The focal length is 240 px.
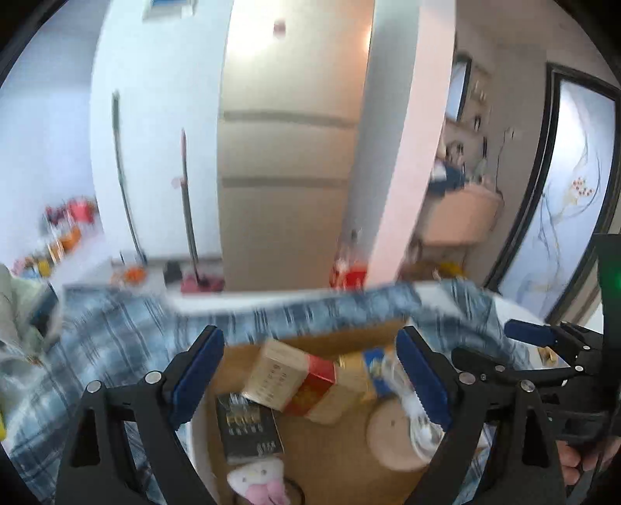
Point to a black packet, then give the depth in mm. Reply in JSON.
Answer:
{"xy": [248, 431], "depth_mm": 154}

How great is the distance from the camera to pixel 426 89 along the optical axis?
806 mm

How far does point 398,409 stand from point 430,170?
120.5cm

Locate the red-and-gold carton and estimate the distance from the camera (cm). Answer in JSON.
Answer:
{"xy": [299, 379], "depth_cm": 15.6}

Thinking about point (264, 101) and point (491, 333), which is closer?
point (491, 333)

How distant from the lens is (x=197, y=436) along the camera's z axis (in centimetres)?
13.1

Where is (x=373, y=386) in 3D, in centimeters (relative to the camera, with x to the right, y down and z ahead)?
(6.3, 12.4, 21.0)

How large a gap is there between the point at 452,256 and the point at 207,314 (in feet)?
7.672

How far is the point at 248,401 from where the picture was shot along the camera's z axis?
0.582 feet

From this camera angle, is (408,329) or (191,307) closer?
(408,329)

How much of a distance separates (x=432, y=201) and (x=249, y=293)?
1.124 m

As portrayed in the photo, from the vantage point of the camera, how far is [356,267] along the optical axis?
4.284 feet

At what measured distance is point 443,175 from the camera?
1087 mm

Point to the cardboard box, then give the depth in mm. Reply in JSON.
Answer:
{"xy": [248, 350], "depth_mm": 210}

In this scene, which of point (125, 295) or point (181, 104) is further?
point (181, 104)

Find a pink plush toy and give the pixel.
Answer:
[258, 484]

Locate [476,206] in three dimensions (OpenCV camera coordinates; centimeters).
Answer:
(109.1, -36.5, 126.1)

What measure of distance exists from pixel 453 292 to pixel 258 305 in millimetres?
341

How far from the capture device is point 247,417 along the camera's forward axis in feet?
0.540

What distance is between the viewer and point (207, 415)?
170 mm

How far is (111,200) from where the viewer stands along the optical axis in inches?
43.43
